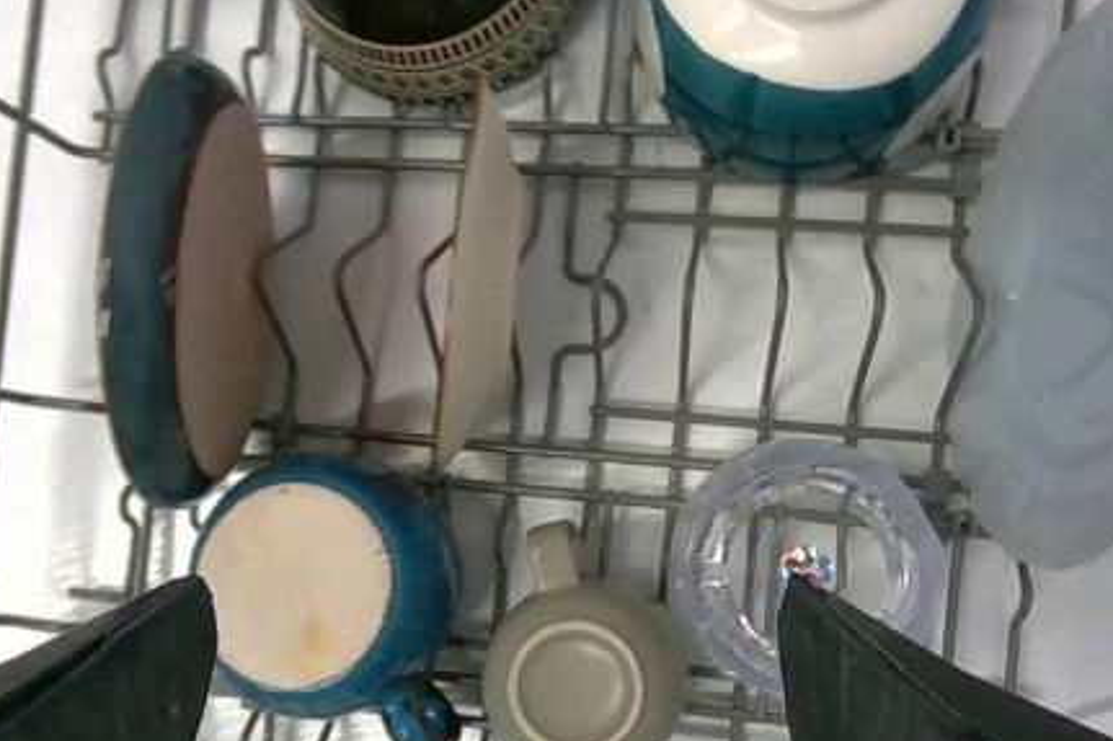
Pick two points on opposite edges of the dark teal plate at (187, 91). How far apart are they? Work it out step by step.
Real size ≈ 12.5 cm
Edge pixels: (149, 498), (176, 53)
Size in the image = sqrt((176 - 149)^2 + (498 - 53)^2) = 446 px
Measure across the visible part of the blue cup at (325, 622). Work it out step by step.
Real size ≈ 7.8 cm
Edge pixels: (325, 458), (325, 716)
Size in the image = 716 - 458 = 258 px
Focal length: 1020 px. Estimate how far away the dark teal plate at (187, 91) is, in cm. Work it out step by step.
Distance from the camera = focal length * real size / size in the image = 1020 * 12.5 / 446 = 28.6 cm
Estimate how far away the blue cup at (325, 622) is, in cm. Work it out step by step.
Distance from the camera = focal length * real size / size in the image = 1020 * 7.8 / 258 = 30.8 cm
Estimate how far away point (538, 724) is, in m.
0.299
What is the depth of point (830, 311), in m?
0.351
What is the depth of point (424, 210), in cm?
37.8
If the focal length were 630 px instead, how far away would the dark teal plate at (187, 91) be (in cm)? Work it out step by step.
Distance from the camera = focal length * real size / size in the image = 630 * 12.5 / 446 = 17.7 cm
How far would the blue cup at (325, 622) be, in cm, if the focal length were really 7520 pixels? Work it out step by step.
Distance from the camera = focal length * real size / size in the image = 7520 * 7.8 / 258 = 227.3 cm
